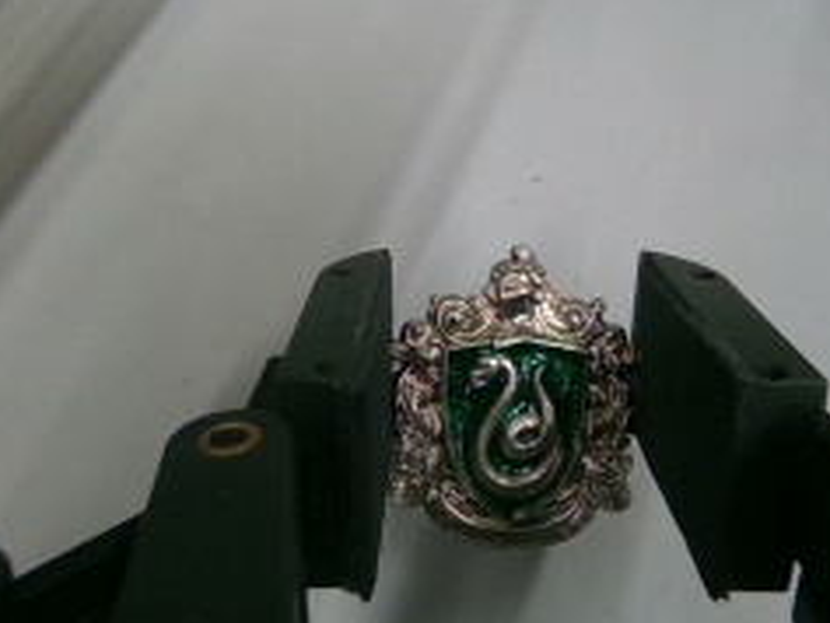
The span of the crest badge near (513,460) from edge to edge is 27 millimeters.
